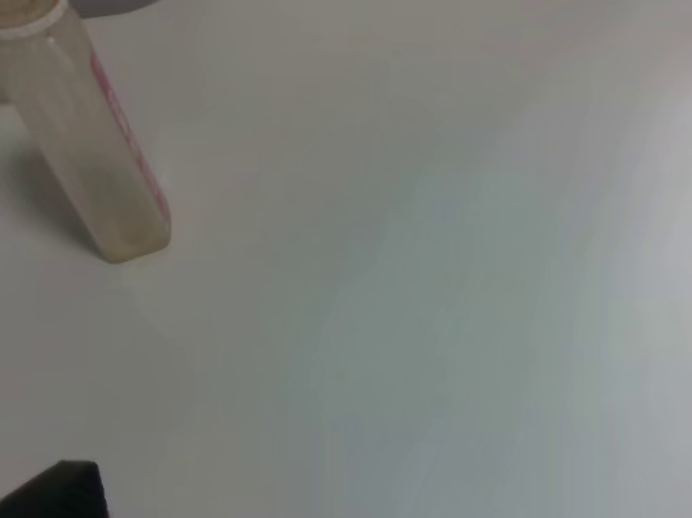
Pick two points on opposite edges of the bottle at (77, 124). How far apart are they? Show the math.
Real size: about 4.0 cm
Opposite edges: (36, 144), (119, 106)
Apparent size = sqrt((119 - 36)^2 + (144 - 106)^2) = 91 px
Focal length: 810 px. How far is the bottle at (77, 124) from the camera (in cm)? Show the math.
Depth = focal length * real size / apparent size = 810 * 4.0 / 91 = 35.6 cm
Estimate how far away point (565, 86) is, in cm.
52.2
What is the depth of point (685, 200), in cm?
45.5
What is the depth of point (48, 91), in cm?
35.1
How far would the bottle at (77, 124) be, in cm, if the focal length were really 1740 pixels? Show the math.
Depth = focal length * real size / apparent size = 1740 * 4.0 / 91 = 76.5 cm
